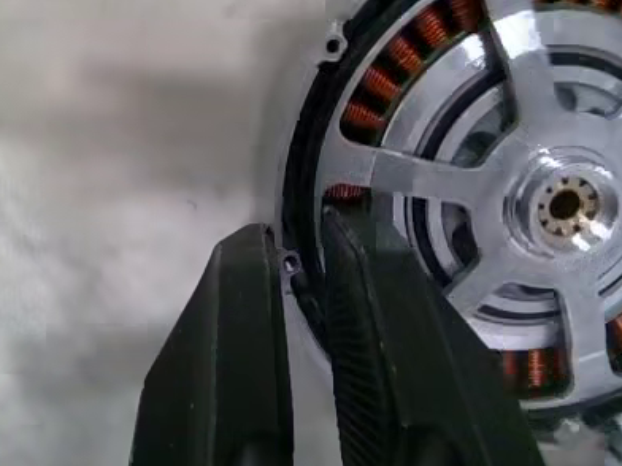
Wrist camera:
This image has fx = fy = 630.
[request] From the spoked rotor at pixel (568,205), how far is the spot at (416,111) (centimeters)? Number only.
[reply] 3.2
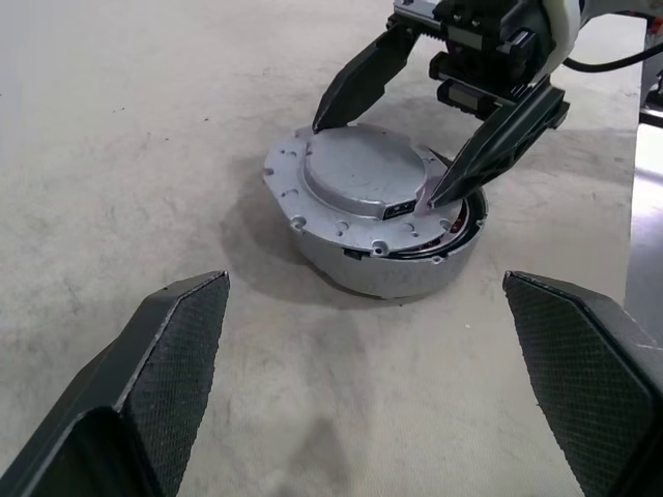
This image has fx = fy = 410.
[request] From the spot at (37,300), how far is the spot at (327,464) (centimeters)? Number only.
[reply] 14.6
